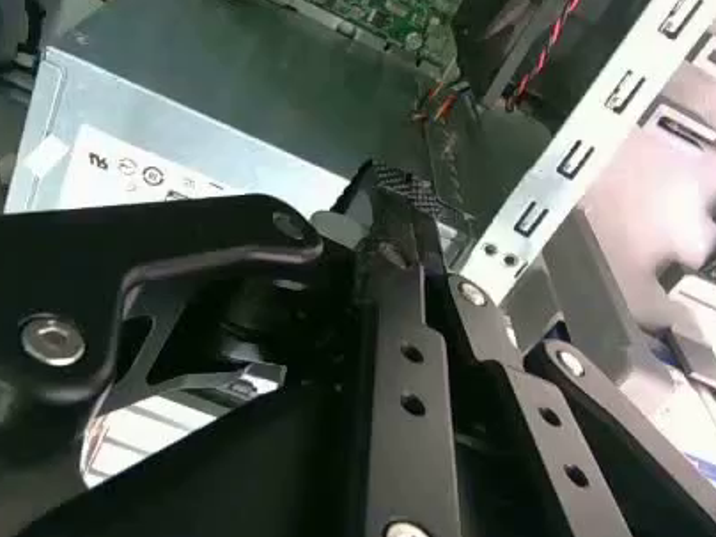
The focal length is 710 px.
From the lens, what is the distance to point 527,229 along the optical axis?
20.9 cm

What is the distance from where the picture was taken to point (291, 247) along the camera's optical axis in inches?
4.40

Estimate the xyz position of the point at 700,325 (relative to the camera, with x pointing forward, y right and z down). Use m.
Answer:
(0.433, 0.209, 0.034)

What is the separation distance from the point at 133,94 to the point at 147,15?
57 millimetres

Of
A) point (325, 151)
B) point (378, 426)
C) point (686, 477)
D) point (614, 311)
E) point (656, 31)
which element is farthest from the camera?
point (614, 311)

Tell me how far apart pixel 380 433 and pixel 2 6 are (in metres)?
0.341

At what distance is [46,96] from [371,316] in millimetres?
148

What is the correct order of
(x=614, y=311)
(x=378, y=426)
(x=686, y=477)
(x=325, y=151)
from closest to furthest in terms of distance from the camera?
(x=378, y=426), (x=686, y=477), (x=325, y=151), (x=614, y=311)

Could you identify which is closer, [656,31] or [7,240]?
[7,240]

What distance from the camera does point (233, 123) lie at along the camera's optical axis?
210mm

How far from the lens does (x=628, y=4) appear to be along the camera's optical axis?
0.584 ft

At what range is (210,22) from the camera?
26.6 cm

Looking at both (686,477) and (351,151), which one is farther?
(351,151)

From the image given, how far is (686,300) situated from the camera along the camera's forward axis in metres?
0.411

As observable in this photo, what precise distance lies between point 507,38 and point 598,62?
1.31 inches

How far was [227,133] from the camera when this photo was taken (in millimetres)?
209

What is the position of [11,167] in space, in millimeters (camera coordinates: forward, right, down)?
(282, -142, -41)

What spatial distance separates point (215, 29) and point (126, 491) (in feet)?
0.740

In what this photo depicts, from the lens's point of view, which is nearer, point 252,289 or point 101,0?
point 252,289

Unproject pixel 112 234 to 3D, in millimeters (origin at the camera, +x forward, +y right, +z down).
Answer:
(94, -33, -5)

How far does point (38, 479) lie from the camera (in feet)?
0.233

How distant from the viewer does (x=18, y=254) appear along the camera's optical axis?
83mm
